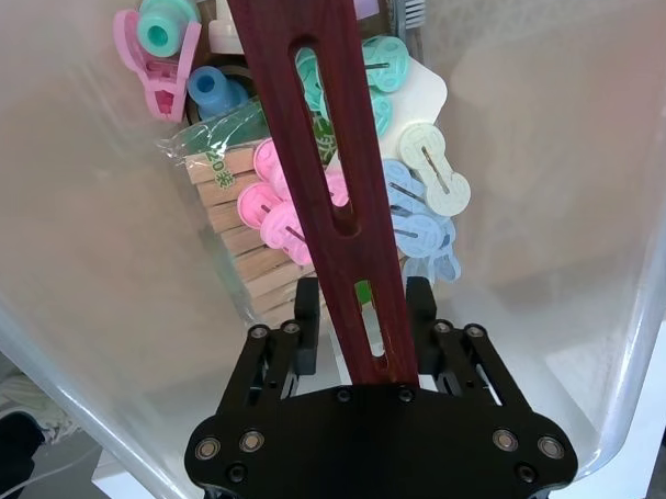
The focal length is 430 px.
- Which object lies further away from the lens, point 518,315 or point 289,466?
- Ranking point 518,315 and point 289,466 by depth, the farther comes out as point 518,315.
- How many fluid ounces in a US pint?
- There are 16 US fluid ounces in a US pint.
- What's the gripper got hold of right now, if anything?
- It has a dark reddish-brown slotted piece between its black jaws.
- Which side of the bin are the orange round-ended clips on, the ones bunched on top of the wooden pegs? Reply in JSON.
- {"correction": "the round-ended clips on the wooden pegs are pink, not orange", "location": "left of the reddish-brown slotted piece"}
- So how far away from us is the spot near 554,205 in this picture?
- From the lens, the spot near 554,205 is about 29.4 cm away.
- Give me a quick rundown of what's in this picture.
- A black two-jaw gripper is over a pale translucent bin with a long slotted reddish-brown piece between its jaws, above a pile of pastel plastic clips and a bag of wooden pegs.
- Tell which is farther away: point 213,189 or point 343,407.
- Looking at point 213,189 and point 343,407, the one further back is point 213,189.
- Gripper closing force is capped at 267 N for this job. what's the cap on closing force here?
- 267 N
